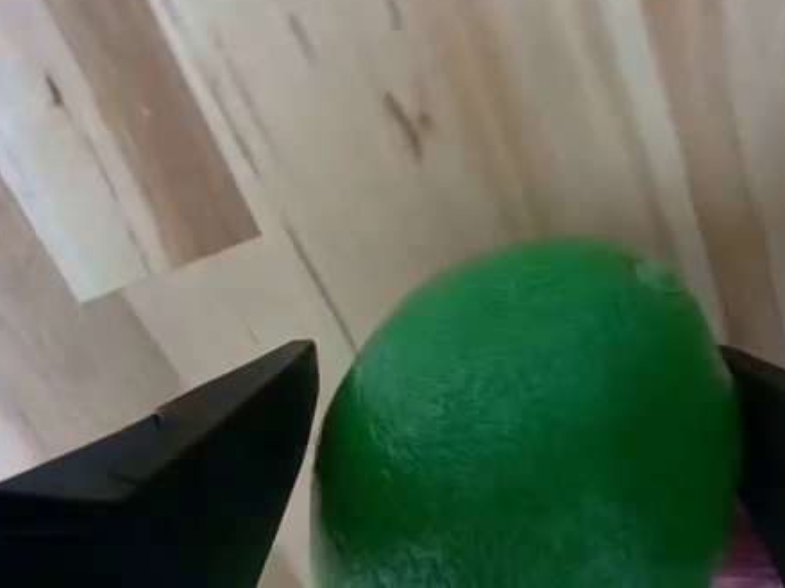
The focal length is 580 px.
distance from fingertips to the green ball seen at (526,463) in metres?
0.034
